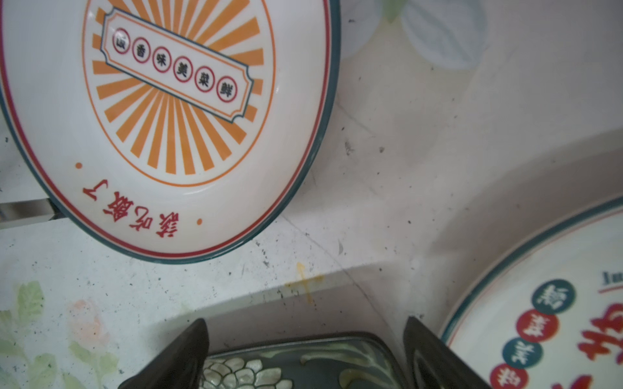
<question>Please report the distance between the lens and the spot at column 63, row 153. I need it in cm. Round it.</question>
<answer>14</answer>
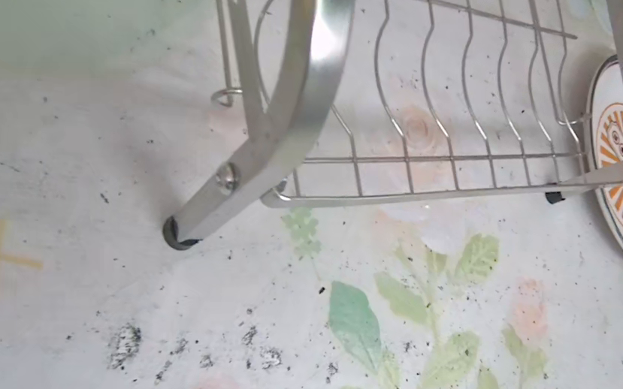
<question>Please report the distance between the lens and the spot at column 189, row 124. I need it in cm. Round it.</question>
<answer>26</answer>
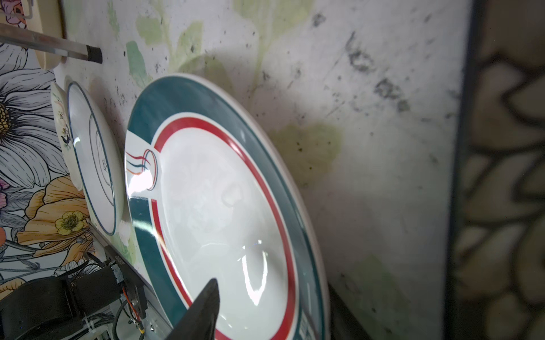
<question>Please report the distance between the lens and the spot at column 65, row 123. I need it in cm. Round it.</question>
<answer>40</answer>
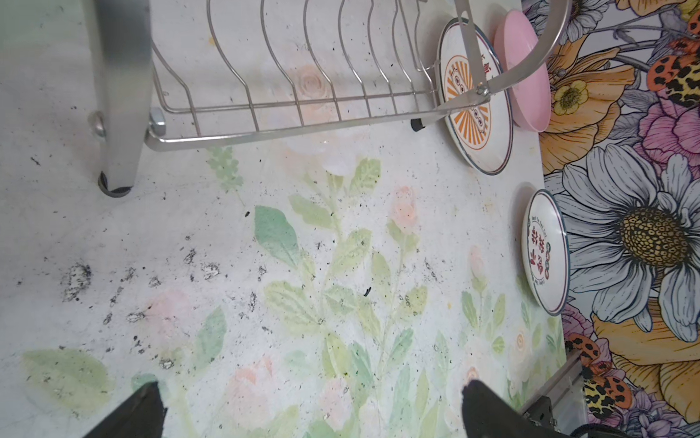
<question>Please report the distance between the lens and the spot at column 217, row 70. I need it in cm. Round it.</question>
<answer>21</answer>
